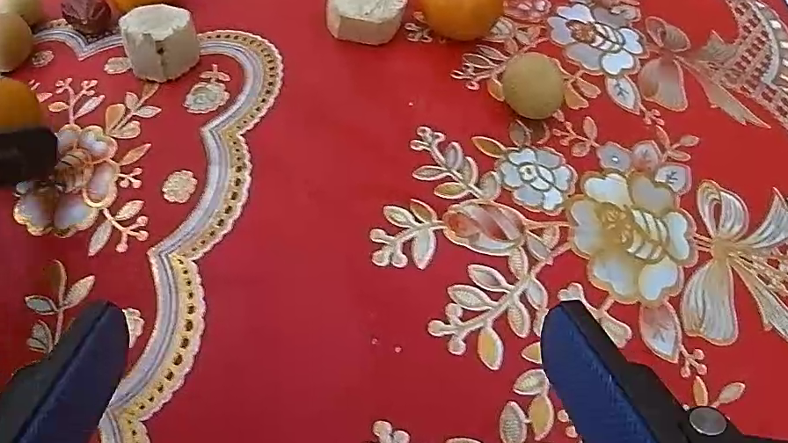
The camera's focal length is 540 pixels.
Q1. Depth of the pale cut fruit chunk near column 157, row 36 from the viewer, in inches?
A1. 7.8 inches

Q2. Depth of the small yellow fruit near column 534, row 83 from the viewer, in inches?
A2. 7.1 inches

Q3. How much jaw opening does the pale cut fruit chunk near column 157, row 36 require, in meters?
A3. 0.030 meters

